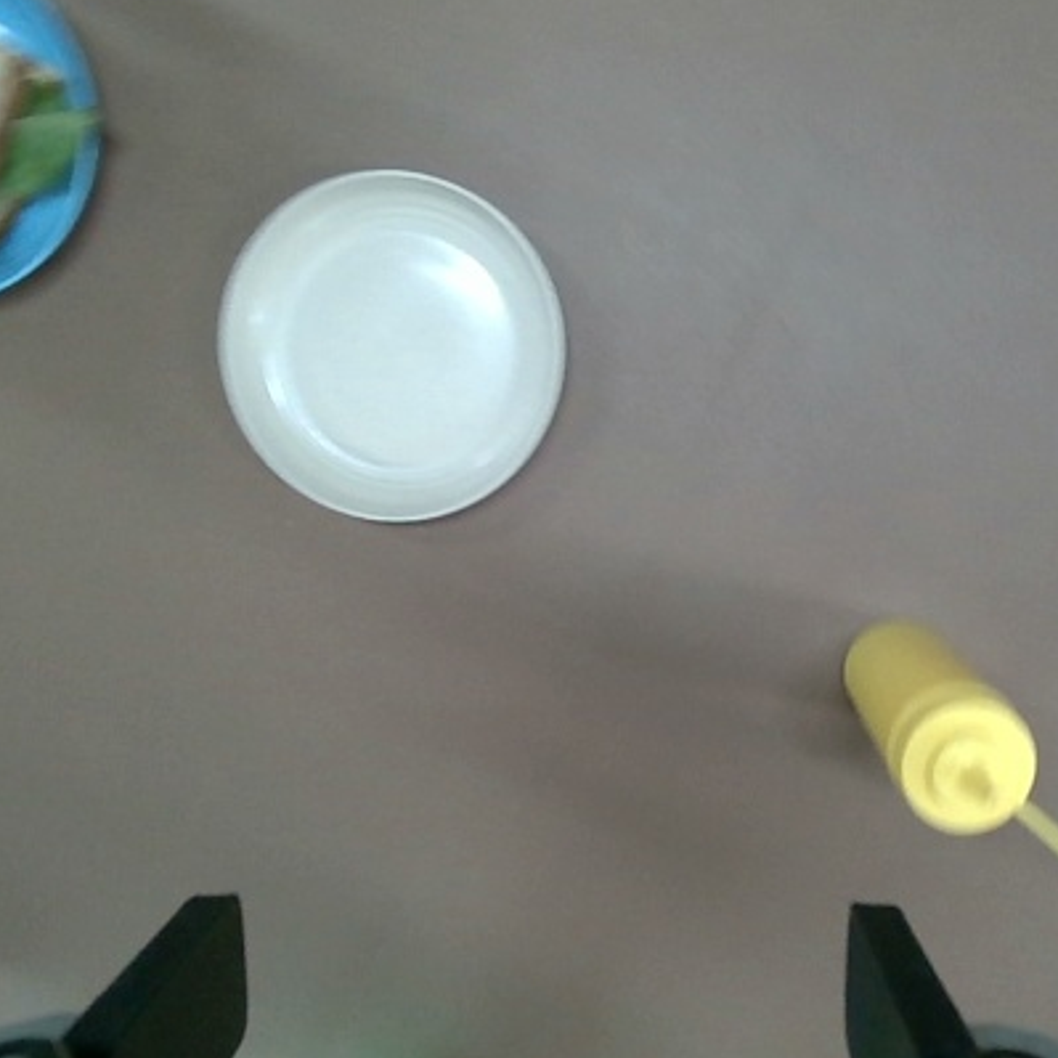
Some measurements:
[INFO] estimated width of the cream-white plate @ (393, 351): 20.2 centimeters
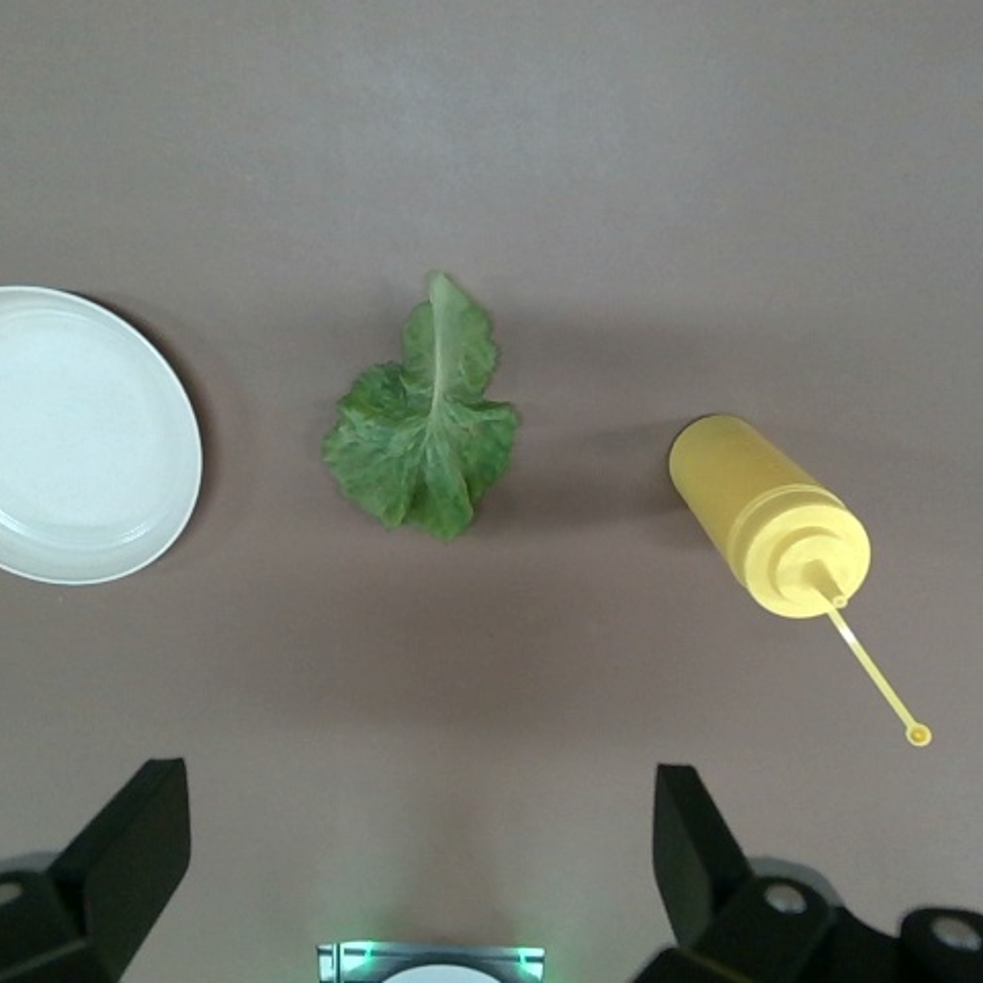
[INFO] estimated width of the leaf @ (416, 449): 11.0 centimeters
